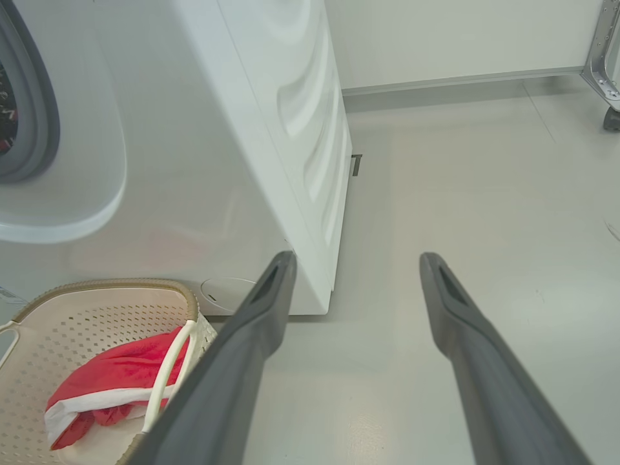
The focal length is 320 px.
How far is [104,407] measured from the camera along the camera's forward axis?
36.7 centimetres

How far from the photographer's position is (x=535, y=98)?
0.697m

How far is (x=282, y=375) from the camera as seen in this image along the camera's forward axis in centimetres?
41.9

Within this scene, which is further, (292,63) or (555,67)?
(555,67)

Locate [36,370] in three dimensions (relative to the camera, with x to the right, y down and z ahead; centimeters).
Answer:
(-35.2, 17.8, 42.9)

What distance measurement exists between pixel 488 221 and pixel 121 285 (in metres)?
0.543

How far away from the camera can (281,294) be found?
0.281 ft

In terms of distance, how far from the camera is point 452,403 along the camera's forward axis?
0.345 metres

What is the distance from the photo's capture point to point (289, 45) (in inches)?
12.91

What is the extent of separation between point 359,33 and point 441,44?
0.594 ft

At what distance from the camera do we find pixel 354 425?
358 mm

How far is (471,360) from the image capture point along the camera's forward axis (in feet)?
0.212

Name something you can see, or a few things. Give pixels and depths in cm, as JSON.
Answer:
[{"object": "caster", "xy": [615, 119], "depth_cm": 54.6}, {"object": "washing machine", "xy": [242, 161], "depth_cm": 24.7}]

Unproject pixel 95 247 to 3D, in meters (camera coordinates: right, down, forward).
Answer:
(-0.233, 0.017, 0.366)

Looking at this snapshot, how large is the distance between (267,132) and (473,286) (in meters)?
0.354

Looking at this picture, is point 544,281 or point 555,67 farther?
point 555,67

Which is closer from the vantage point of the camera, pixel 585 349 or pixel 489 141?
pixel 585 349

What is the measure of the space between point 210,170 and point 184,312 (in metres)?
0.219
